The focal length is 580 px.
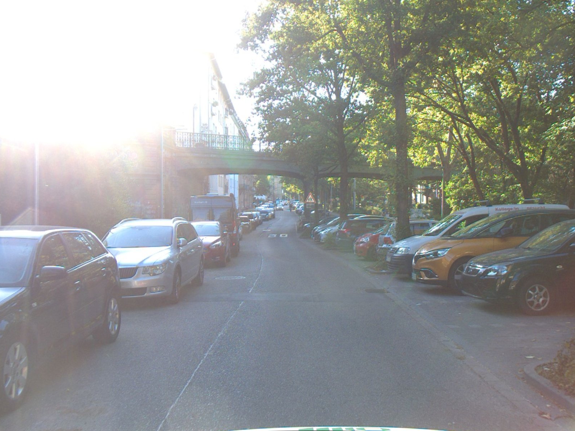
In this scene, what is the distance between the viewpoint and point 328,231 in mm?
29628

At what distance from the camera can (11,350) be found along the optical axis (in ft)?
15.3

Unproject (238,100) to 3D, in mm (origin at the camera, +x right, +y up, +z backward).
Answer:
(-2401, 5414, -28651)

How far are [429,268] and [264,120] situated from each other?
591 inches

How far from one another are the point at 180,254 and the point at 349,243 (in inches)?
642

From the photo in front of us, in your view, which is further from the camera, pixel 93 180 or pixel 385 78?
pixel 93 180

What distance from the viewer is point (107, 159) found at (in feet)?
69.9

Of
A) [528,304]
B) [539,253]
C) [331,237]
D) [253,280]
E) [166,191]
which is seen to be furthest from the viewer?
[166,191]

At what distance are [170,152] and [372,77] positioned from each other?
28431 mm

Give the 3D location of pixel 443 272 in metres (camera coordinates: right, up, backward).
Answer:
(3.08, -1.08, -11.38)

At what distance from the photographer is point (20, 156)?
65.8 ft

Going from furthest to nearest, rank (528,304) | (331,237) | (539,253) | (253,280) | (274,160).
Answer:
1. (274,160)
2. (331,237)
3. (253,280)
4. (528,304)
5. (539,253)

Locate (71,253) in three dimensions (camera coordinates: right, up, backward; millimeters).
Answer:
(-2321, -384, -6368)

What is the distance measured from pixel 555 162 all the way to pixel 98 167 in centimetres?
2170

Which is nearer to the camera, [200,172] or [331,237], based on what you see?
[331,237]

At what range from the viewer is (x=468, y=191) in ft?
128

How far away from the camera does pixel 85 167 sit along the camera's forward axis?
1985 centimetres

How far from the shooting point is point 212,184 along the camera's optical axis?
222 feet

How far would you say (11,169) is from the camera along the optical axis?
64.9 ft

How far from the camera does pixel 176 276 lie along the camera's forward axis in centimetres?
1053

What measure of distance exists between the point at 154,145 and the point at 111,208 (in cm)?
1753

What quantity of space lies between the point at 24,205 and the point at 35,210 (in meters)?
0.36
